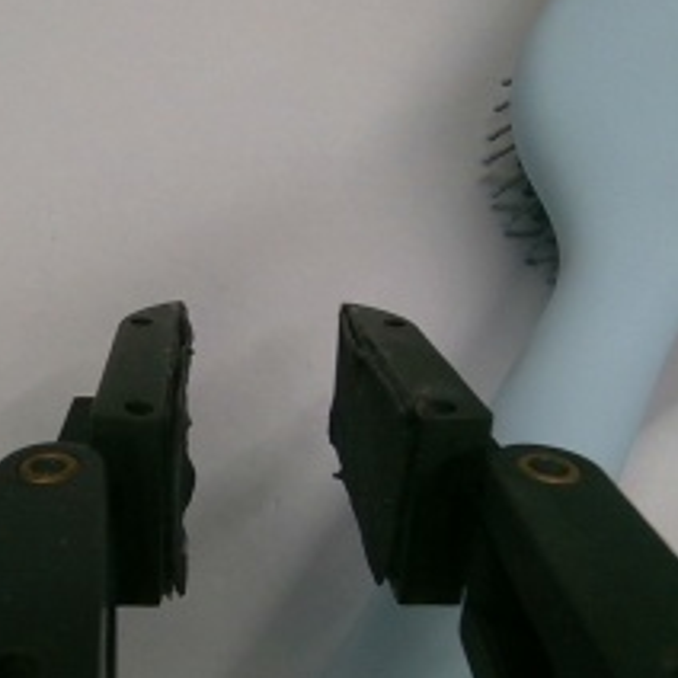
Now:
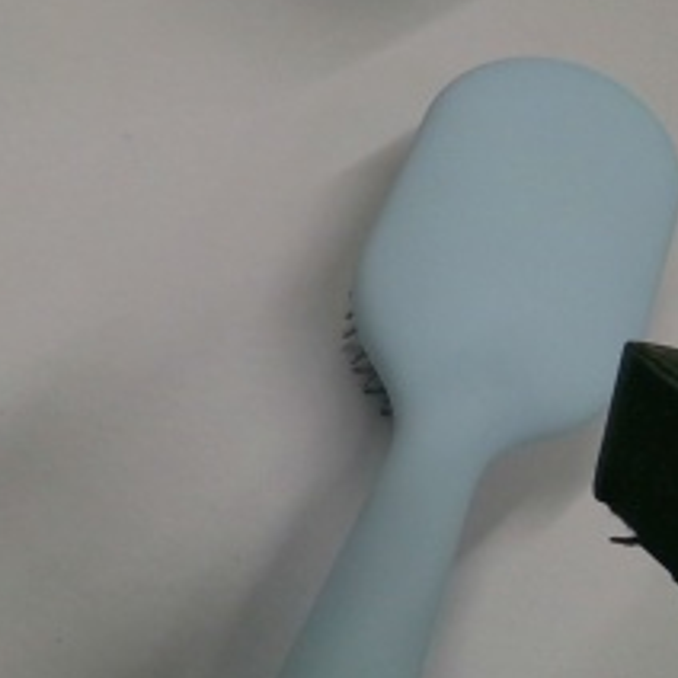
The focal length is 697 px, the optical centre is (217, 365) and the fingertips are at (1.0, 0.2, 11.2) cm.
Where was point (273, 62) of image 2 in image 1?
out of view
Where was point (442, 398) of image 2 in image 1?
[638, 235]
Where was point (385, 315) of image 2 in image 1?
[557, 133]
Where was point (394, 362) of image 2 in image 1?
[571, 191]
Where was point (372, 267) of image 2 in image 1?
[537, 77]
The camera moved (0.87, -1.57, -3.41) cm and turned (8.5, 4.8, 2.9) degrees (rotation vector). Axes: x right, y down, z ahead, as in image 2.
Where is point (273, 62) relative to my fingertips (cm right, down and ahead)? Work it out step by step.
In image 1: out of view, so can't triangulate
Depth by eye ≈ 25.3 cm
Right of the camera = (x − centre x) × depth / focal length = (273 − 217) × 25.3 / 697 = 2.0 cm
Down from the camera = (y − centre y) × depth / focal length = (62 − 365) × 25.3 / 697 = -11.0 cm
From the fingertips = (right, down, depth) − fingertips = (2.0, -11.0, 25.3) − (1.0, 0.2, 11.2) = (1.0, -11.2, 14.1) cm
If I closed now, would that point be between the fingertips? no
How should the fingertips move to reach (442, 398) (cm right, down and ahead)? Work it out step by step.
In image 1: (638, 235)
Lens distortion: small
Corrected for the turn = (638, 235) rotated by (-8.5, -4.8, -2.9) degrees = (551, 325)
Disparity in x = 551 − 442 = 109 px
Pixels from centre = 551 − 217 = 334 px
Depth = (focal length × move right − pixels from centre × move ahead) / disparity = (697 × 0.87 − 334 × (-3.41)) / 109 = (606.39 − (-1138.94)) / 109 = 1745.33 / 109 = 16.0 cm
Right of the camera = (x − centre x) × depth / focal length = (442 − 217) × 16.0 / 697 = 5.2 cm
Down from the camera = (y − centre y) × depth / focal length = (398 − 365) × 16.0 / 697 = 0.8 cm
From the fingertips = (right, down, depth) − fingertips = (5.2, 0.8, 16.0) − (1.0, 0.2, 11.2) = (4.2, 0.6, 4.8) cm
If I closed now, would that point be between the fingertips? no
